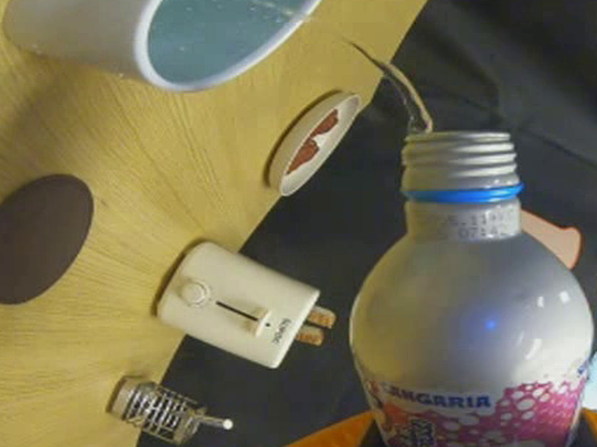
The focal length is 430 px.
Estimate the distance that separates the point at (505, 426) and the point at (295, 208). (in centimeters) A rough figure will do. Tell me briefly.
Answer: Straight line: 79 centimetres.
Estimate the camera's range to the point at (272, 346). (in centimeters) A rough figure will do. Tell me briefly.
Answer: 51 centimetres.
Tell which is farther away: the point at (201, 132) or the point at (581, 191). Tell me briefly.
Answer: Probably the point at (581, 191).
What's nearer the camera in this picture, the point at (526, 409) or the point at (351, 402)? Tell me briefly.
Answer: The point at (526, 409), I think.
